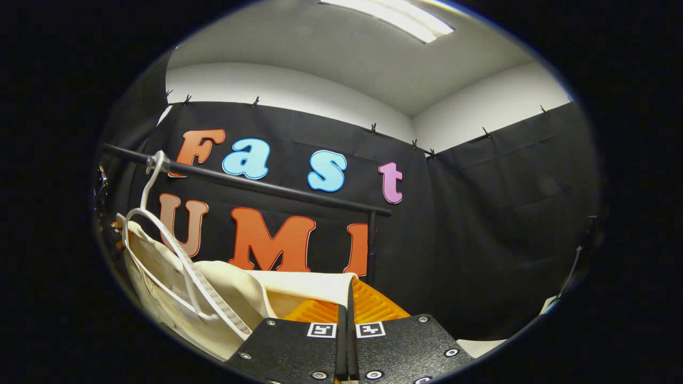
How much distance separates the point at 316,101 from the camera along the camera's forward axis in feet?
5.629

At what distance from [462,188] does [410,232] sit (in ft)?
1.794

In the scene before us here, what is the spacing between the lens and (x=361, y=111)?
2.027 meters

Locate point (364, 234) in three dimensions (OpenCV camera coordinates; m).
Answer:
(0.109, 0.219, 0.823)

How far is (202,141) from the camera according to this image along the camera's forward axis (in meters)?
0.641

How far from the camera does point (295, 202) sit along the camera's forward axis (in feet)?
2.473

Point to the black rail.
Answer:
(256,184)

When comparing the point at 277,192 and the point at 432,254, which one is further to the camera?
the point at 432,254

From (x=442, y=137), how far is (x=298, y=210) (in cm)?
212.6

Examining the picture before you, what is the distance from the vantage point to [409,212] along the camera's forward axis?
103.5 cm

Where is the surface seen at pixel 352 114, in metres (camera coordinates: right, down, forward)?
(0.129, -1.165, 1.936)

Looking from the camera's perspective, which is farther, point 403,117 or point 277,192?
point 403,117

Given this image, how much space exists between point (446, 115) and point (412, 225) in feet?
6.653

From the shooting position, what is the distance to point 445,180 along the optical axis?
1.151 m

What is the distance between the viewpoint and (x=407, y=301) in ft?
2.583

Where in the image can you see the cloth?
(244, 290)

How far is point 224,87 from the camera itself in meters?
1.015

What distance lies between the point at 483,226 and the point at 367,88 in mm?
2434

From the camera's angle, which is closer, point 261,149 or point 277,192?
point 277,192
